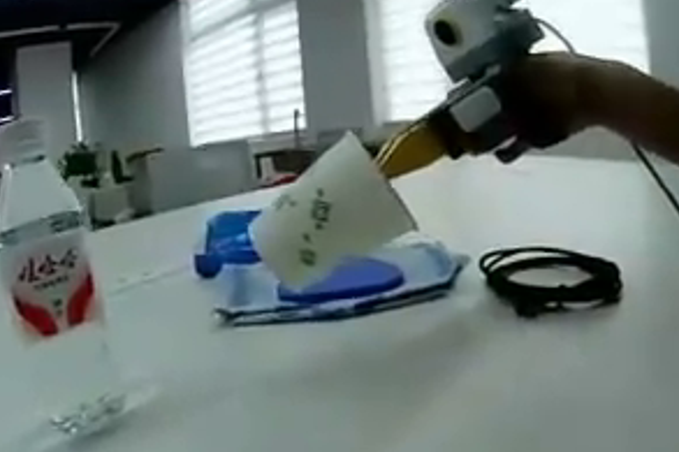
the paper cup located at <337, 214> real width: 2 inches
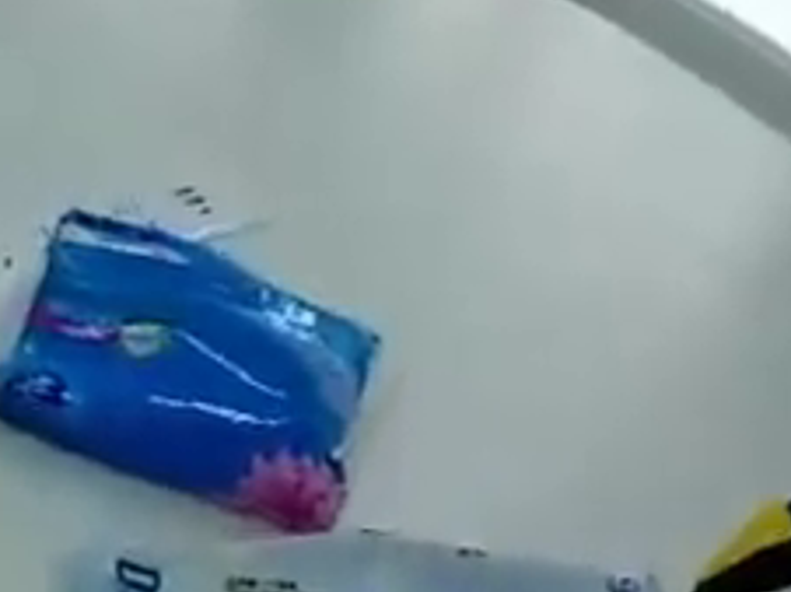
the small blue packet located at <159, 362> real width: 3 inches
